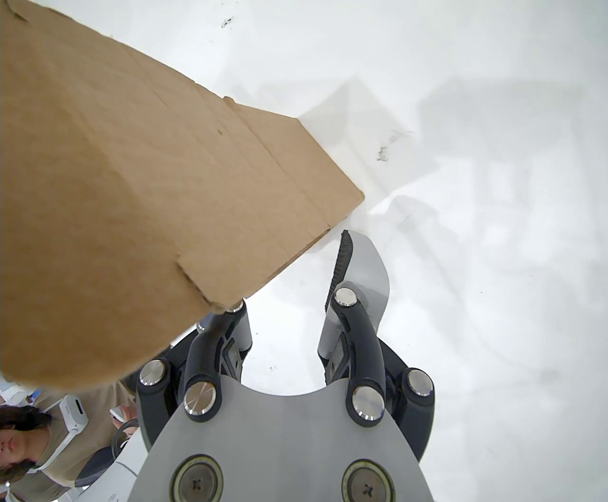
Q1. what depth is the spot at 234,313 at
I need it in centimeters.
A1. About 8.9 cm.

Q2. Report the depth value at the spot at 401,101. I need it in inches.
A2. About 5.2 in.

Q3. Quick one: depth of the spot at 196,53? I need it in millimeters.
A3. About 188 mm.

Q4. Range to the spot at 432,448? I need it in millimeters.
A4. About 210 mm.

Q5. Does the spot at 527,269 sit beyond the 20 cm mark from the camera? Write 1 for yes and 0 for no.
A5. 0

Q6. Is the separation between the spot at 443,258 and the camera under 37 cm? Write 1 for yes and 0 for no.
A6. 1

